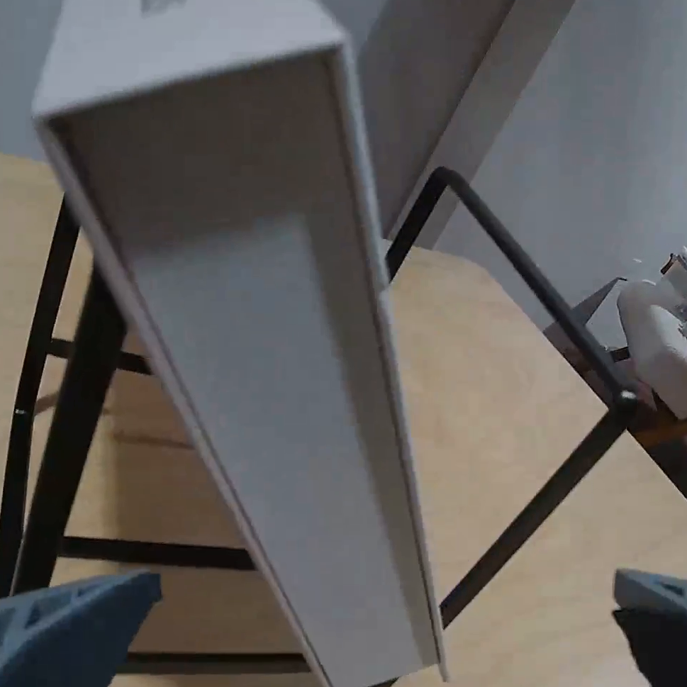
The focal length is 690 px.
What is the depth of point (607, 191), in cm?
197.1
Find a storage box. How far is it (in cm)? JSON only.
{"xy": [200, 101], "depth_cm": 6.7}
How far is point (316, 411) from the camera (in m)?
0.102
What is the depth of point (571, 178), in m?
1.861
